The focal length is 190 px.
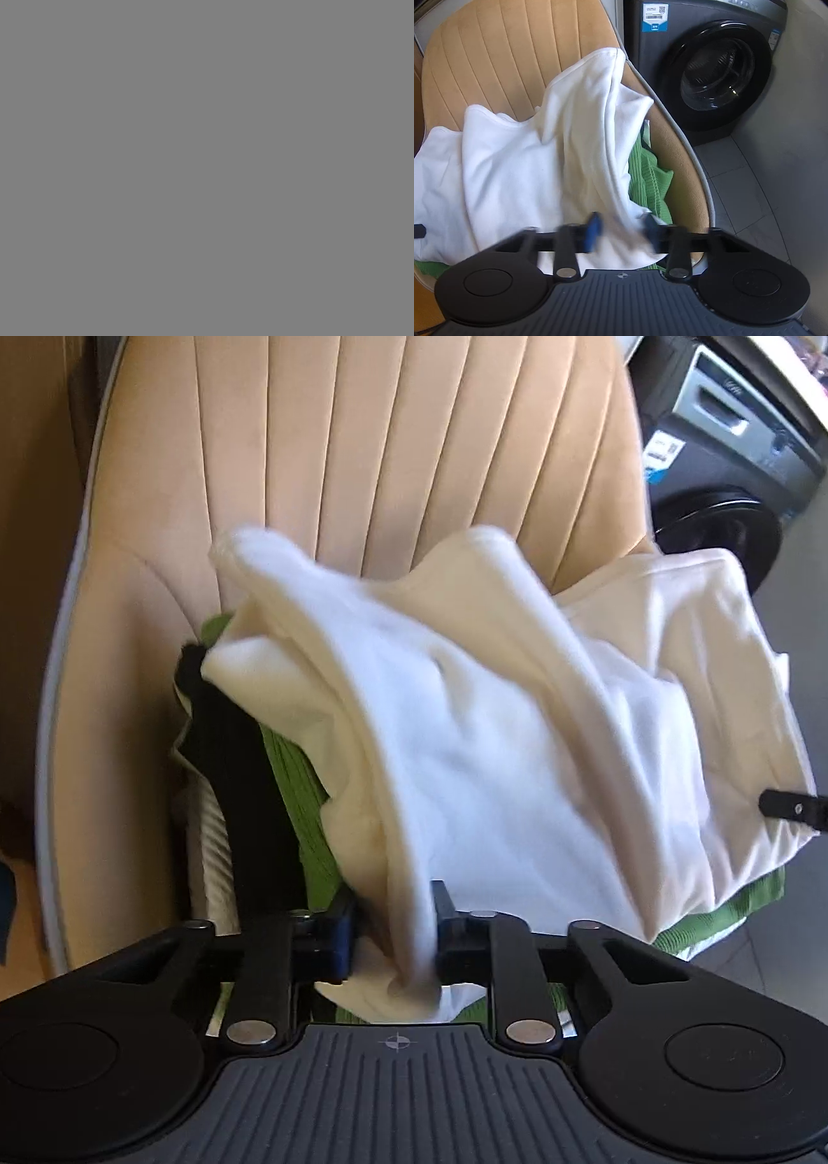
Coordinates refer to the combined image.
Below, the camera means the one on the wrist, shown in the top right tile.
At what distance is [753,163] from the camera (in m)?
0.842

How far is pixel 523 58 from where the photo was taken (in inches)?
11.24

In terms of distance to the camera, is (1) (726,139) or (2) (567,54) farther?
(1) (726,139)

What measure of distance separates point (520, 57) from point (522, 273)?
0.376 meters

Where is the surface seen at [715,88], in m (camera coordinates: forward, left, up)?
(0.644, -0.364, 0.327)

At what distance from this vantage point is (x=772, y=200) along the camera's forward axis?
748 mm

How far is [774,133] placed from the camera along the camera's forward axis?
654mm

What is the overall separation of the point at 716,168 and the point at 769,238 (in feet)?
1.549

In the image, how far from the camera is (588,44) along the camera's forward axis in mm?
295

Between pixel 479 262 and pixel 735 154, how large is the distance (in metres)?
1.114

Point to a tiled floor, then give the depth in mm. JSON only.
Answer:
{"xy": [750, 194], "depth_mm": 835}

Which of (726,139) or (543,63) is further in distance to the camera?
(726,139)

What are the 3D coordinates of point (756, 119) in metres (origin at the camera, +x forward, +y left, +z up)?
(0.741, -0.643, 0.248)

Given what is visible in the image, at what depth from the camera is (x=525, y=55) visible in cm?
28.3

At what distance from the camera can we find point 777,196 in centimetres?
71.7

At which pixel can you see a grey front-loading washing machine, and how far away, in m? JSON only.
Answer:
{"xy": [719, 70], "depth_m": 0.589}

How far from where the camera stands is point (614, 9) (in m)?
0.348

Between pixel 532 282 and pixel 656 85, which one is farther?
pixel 656 85

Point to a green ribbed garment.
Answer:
[649,175]

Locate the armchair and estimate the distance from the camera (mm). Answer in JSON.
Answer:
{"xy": [504, 51], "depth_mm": 262}

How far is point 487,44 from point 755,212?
116.4 cm
